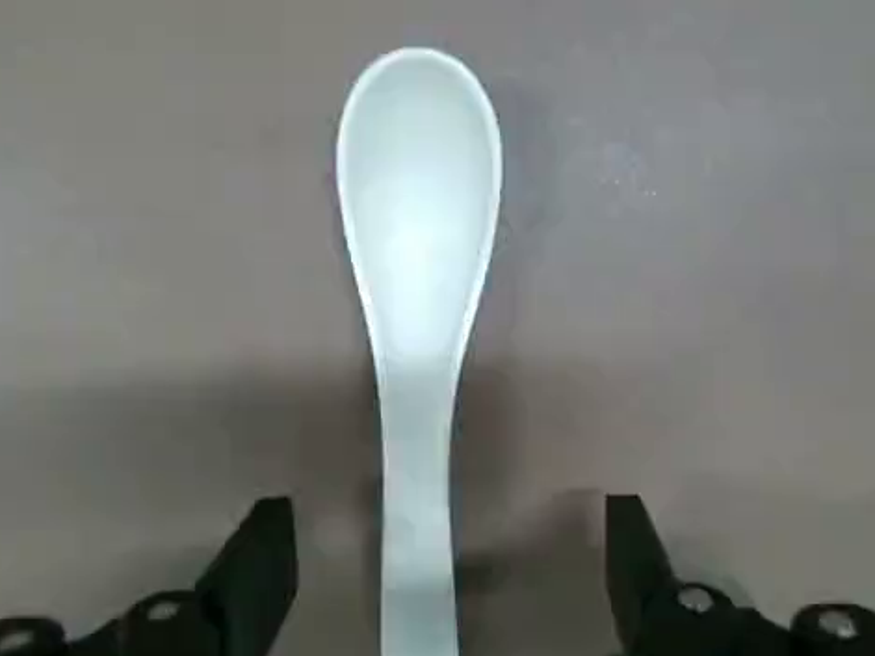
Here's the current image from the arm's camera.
[request] Is the white spoon near (420, 136) less than 5 centimetres from the gripper's fingertips? (yes/no)
[reply] no
